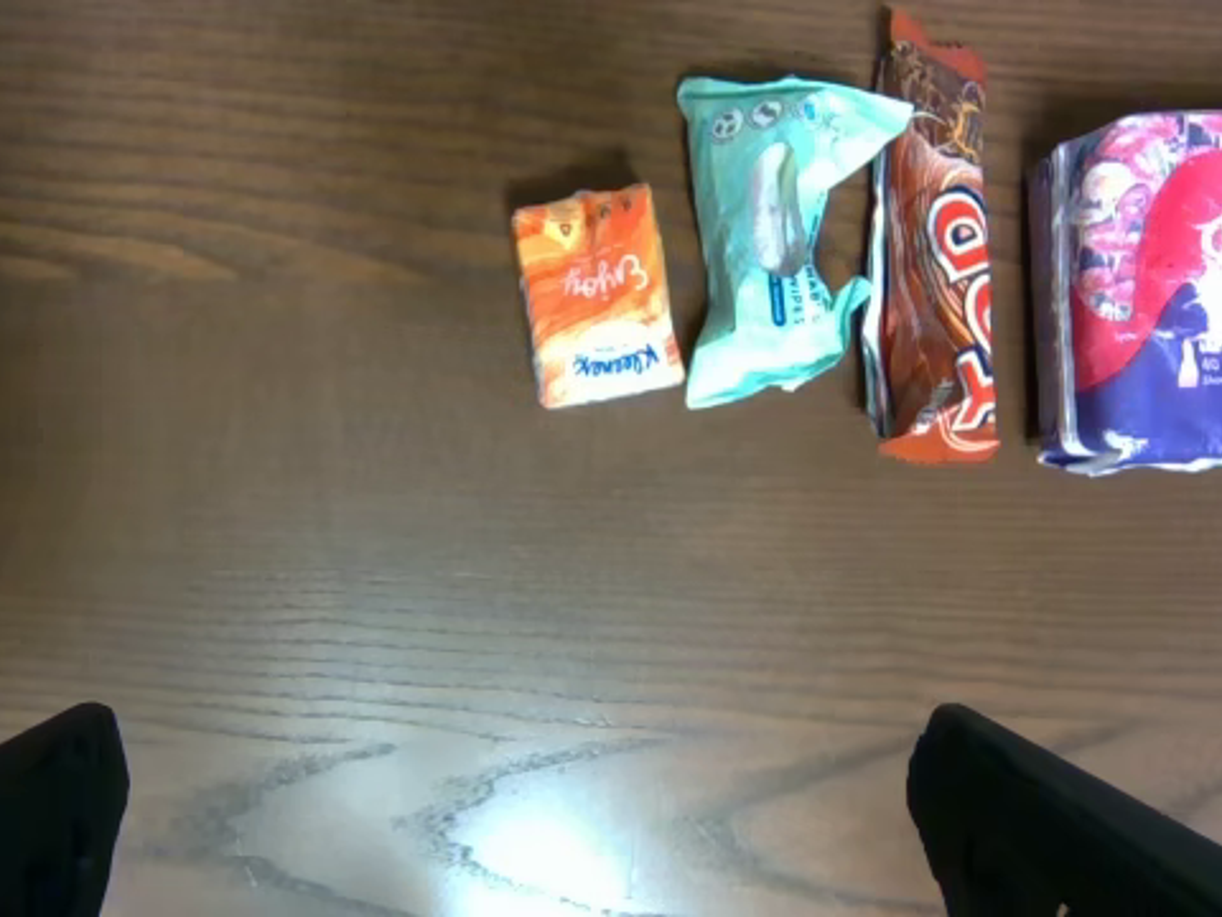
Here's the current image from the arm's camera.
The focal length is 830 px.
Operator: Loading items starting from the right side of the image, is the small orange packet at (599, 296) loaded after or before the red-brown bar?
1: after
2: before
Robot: 1
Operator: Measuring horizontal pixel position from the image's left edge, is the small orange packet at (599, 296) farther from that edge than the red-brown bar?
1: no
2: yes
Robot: 1
